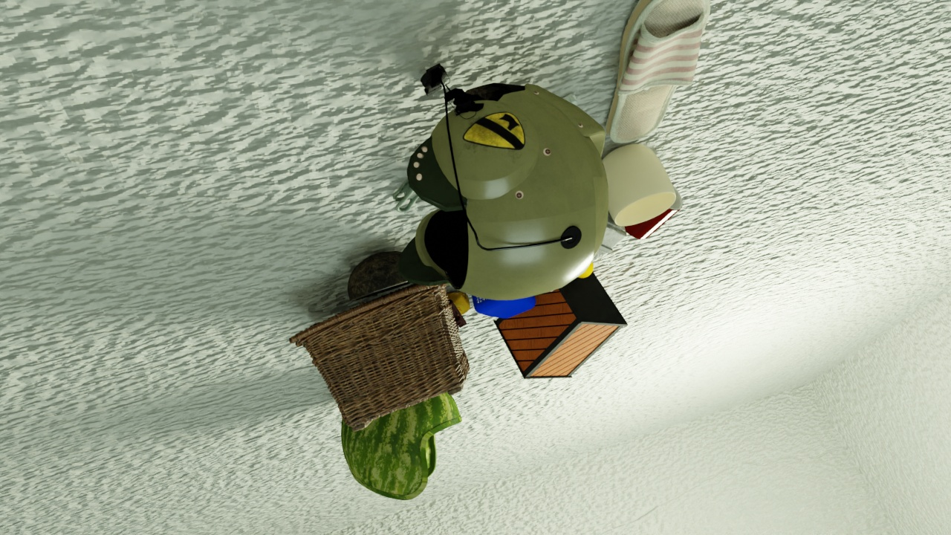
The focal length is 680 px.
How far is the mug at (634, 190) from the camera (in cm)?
101.3
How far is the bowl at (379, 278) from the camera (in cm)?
103.3
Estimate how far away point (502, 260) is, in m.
0.97
